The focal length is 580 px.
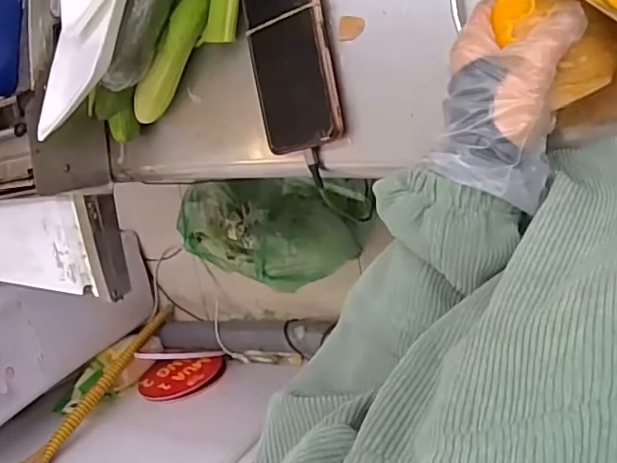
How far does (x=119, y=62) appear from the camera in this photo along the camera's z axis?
501mm

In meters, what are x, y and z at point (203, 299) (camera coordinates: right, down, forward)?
(-0.360, 0.211, 1.937)

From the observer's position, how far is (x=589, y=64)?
0.317m

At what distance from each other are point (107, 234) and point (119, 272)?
0.051 metres

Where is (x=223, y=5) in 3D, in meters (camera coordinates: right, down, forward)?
(-0.091, -0.204, 0.503)

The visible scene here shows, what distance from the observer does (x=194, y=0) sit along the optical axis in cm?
51.1

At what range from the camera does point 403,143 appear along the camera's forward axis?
1.542 ft

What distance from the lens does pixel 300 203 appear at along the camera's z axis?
4.531 ft

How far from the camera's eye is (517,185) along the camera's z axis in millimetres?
320

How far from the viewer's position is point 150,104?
57.2 centimetres

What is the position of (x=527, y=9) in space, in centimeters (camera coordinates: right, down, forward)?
(12.5, -14.4, 32.9)

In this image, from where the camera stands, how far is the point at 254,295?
1.835m

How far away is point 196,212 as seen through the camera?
137.6cm
